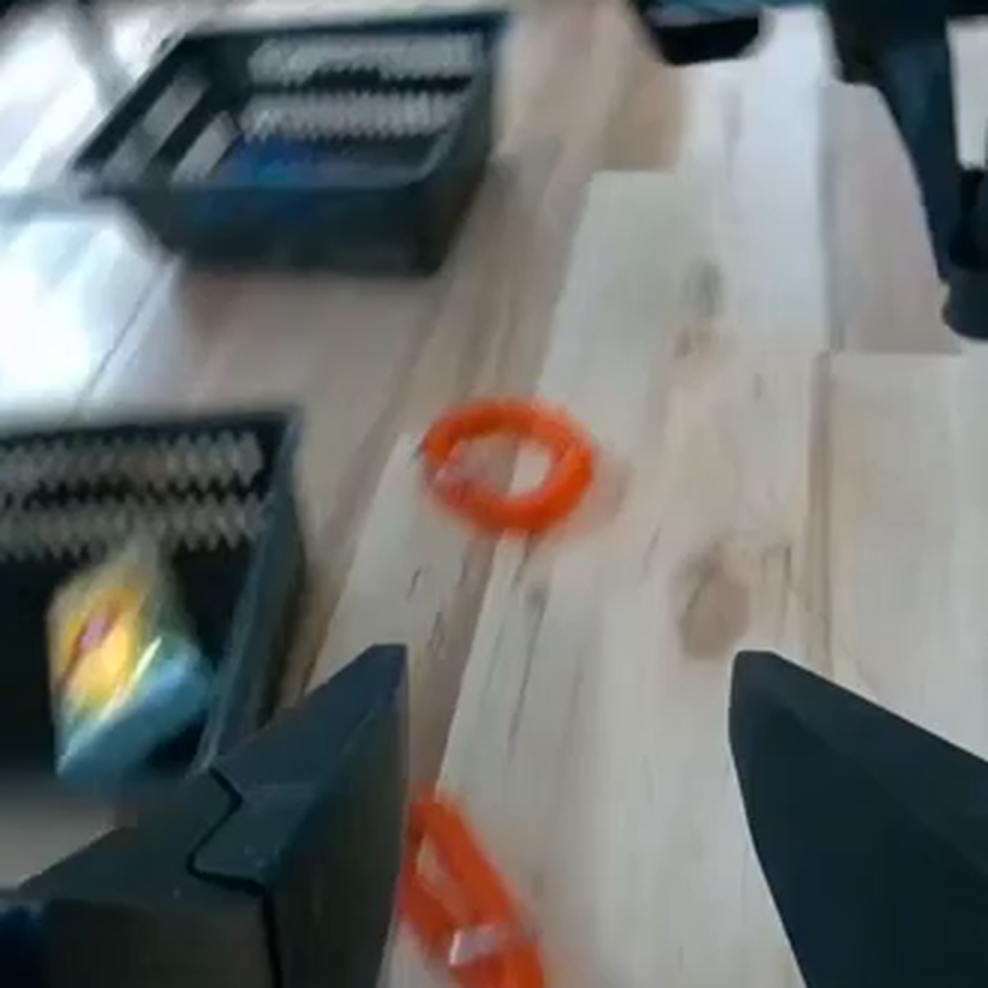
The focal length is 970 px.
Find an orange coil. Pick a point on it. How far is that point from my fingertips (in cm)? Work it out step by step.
Where the fingertips would meet: pixel (567, 705), depth ≈ 11.0 cm
Orange coil: pixel (473, 890), depth ≈ 22.1 cm
Forward = object depth - fingertip depth = 22.1 - 11.0 = 11.1 cm
Right of the fingertips ≈ -1.1 cm
Down from the fingertips ≈ 6.2 cm
Straight-line distance = √(forward² + right² + down²) = √(11.1² + (-1.1)² + 6.2²) = 12.8 cm
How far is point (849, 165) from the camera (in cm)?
36.5
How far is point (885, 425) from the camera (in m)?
0.290
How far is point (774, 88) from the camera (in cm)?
40.4
